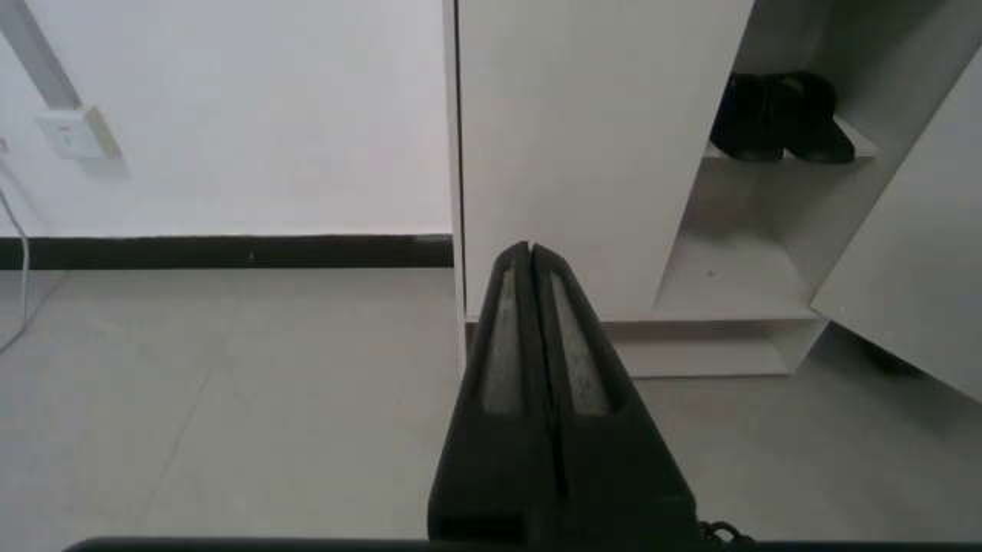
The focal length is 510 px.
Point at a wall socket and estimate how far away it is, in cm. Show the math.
Position in the image: (77, 135)
Edges: (77, 109), (77, 158)
Size in the image = 158 - 109 = 49 px
Actual size: about 6.9 cm
Depth = focal length * actual size / size in the image = 510 * 6.9 / 49 = 71.8 cm
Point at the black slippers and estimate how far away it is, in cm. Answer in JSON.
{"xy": [781, 120], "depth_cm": 56.1}
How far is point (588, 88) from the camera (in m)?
0.41
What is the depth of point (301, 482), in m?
0.59
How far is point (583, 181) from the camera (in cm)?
47.5
